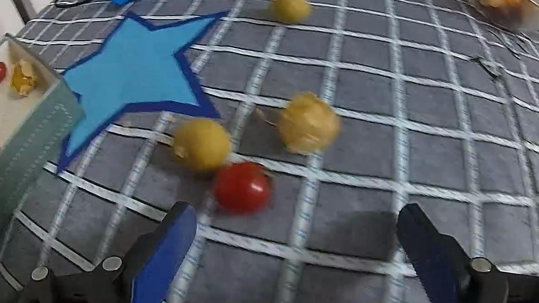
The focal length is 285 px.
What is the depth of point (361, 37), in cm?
19.6
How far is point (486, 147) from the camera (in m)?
0.138
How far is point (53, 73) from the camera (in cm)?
12.9
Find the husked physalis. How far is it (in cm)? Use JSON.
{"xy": [309, 124], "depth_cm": 12.4}
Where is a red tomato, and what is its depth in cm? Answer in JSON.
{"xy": [243, 188], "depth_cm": 10.8}
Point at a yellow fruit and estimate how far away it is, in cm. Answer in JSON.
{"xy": [202, 145], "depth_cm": 11.6}
